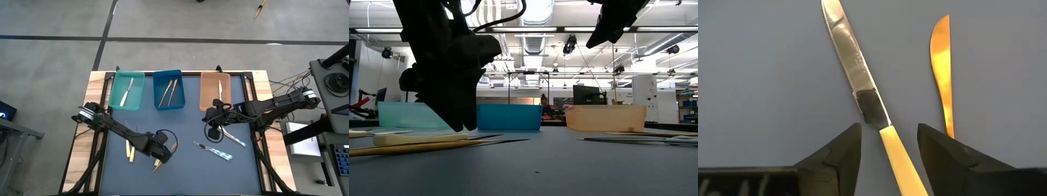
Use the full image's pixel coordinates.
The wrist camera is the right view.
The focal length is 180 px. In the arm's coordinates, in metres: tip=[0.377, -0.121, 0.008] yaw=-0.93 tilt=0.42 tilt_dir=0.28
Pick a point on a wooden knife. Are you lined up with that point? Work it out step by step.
Wooden knife: at (941, 70)
Spot straight below the gripper: (888, 129)
Offset right in the image ≈ 0.040 m
Offset up in the image ≈ 0.040 m
Image right, in the arm's axes = (cos(yaw), sin(yaw)) = (cos(-0.93), sin(-0.93)) = (0.598, -0.802)
Image up, in the arm's axes = (-sin(yaw), cos(yaw)) = (0.802, 0.598)
Move = offset right × image right + offset up × image up = 0.040 × (0.598, -0.802) + 0.040 × (0.802, 0.598) = (0.056, -0.008) m
Target = tip + move = (0.377, -0.121) + (0.056, -0.008) = (0.433, -0.129) m
Length of the move = √(0.056² + (-0.008)²) = 0.057 m
Lined up (within 0.02 m)? 0.057 ≥ 0.02, so no
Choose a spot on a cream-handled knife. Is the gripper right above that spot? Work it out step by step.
Cream-handled knife: at (861, 82)
Spot straight below the gripper: (888, 129)
Offset right in the image ≈ -0.017 m
Offset up in the image ≈ 0.032 m
Image right, in the arm's axes = (cos(yaw), sin(yaw)) = (cos(-0.93), sin(-0.93)) = (0.598, -0.802)
Image up, in the arm's axes = (-sin(yaw), cos(yaw)) = (0.802, 0.598)
Move = offset right × image right + offset up × image up = -0.017 × (0.598, -0.802) + 0.032 × (0.802, 0.598) = (0.015, 0.033) m
Target = tip + move = (0.377, -0.121) + (0.015, 0.033) = (0.392, -0.088) m
Length of the move = √(0.015² + 0.033²) = 0.036 m
Lined up (within 0.02 m)? 0.036 ≥ 0.02, so no
